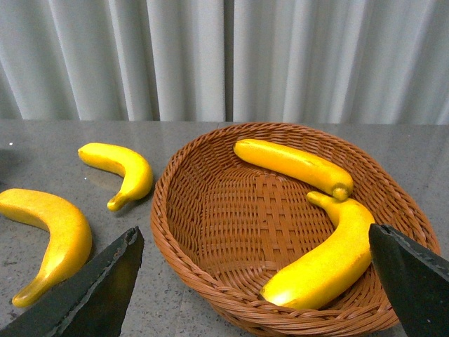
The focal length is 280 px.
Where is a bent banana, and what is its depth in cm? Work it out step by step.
Position in the image: (295, 163)
Opposite edges: (238, 141), (352, 188)
Size in the image = sqrt((352 - 238)**2 + (188 - 141)**2) = 123 px
Actual size ~ 17.3 cm
Distance from the camera = focal length * actual size / size in the image = 280 * 17.3 / 123 = 39.4 cm
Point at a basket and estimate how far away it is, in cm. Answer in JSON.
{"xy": [233, 220], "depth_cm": 32.7}
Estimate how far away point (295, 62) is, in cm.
58.0
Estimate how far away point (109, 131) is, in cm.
60.1
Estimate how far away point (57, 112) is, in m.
0.676
